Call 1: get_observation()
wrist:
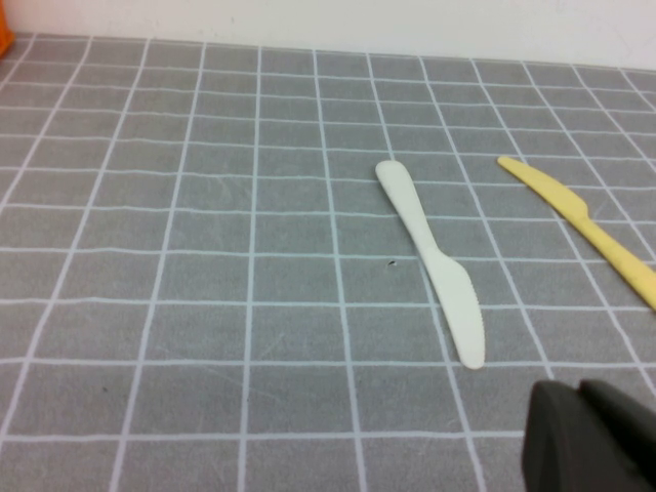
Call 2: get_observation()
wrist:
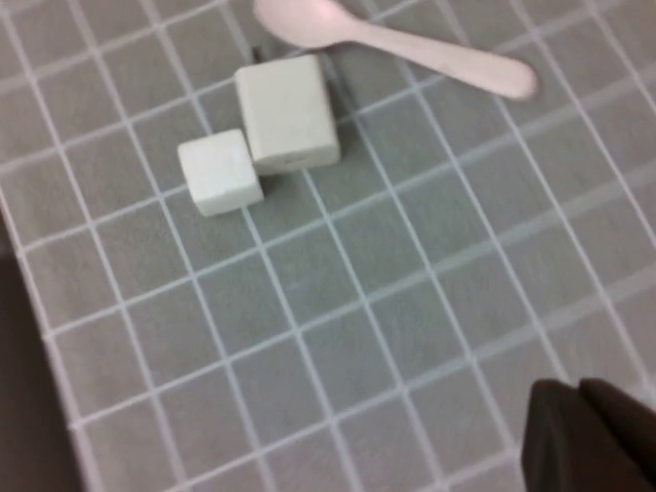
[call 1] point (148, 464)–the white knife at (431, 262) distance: 7.4 in
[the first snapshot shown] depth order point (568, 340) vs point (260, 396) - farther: point (568, 340)
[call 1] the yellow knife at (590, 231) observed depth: 15.6 in
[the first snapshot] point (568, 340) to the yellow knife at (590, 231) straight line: 3.8 in
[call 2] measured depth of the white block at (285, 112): 13.0 in
